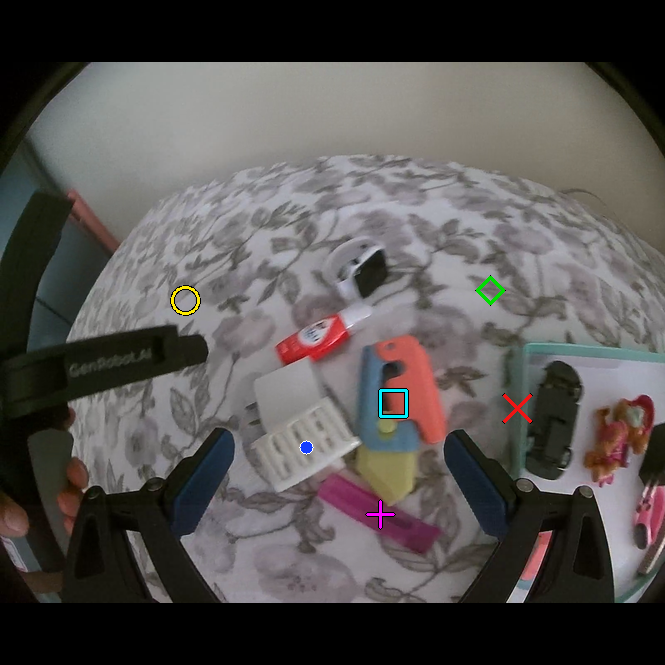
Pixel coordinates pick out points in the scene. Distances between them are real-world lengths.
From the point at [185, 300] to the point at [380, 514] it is 29.2 centimeters.
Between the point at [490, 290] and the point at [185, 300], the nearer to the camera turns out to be the point at [490, 290].
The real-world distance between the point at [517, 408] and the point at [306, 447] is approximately 12.5 centimeters.
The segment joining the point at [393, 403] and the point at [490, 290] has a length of 12.6 centimeters.
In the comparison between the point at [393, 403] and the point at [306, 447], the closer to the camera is the point at [306, 447].
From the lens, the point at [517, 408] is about 12.3 centimeters away.
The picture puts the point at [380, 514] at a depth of 13.0 centimeters.
